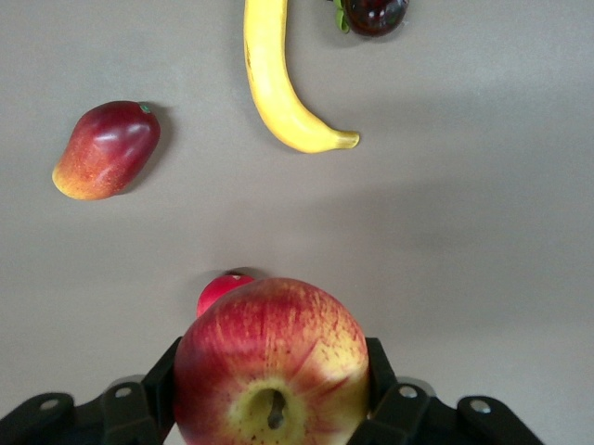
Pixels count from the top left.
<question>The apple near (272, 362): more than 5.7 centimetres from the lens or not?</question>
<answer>yes</answer>
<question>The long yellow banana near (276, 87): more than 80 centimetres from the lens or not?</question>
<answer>no</answer>
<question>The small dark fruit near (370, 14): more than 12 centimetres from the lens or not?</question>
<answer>yes</answer>
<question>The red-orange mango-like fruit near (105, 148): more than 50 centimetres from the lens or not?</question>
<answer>no</answer>
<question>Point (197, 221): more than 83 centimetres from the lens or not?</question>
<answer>no</answer>
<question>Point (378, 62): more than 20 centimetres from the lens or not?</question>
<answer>yes</answer>
